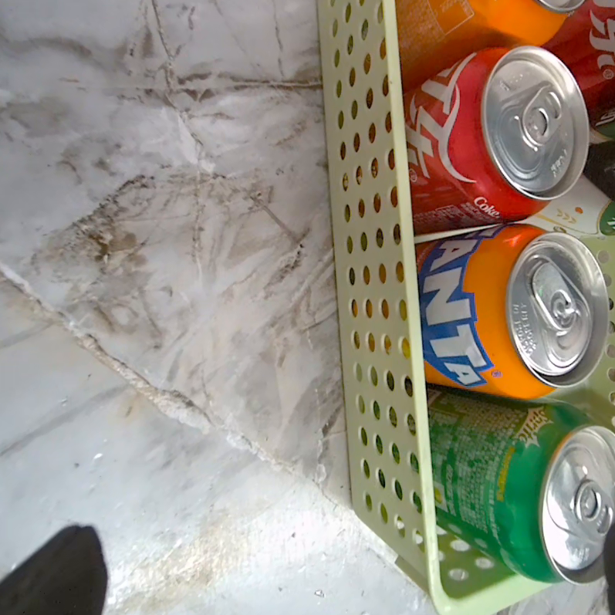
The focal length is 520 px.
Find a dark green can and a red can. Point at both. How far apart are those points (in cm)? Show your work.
Dark green can: pixel (533, 474), depth ≈ 18.9 cm
Red can: pixel (497, 116), depth ≈ 19.0 cm
Difference across the image ≈ 12.2 cm
Depth difference = 19.0 - 18.9 = 0.1 cm
Total distance = √(difference across the image² + depth difference²) = √(12.2² + 0.1²) = 12.2 cm
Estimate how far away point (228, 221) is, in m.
0.26
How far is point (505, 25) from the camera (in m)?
0.21
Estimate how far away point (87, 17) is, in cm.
23.1
